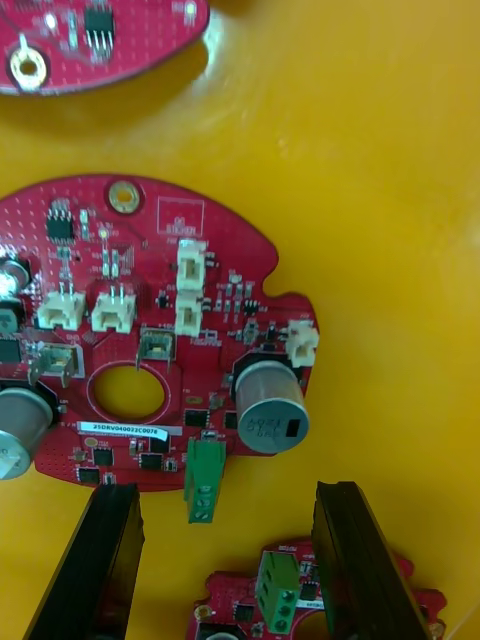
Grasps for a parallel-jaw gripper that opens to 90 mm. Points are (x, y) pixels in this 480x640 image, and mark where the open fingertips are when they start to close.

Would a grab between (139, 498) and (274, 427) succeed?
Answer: No

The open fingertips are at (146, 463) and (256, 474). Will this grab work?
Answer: Yes

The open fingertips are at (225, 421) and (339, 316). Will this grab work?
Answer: Yes

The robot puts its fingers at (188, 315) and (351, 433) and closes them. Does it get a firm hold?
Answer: Yes

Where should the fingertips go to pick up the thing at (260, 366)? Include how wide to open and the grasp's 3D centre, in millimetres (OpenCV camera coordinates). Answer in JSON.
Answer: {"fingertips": [[229, 328], [330, 419]], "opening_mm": 39, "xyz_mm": [13, 16, 96]}

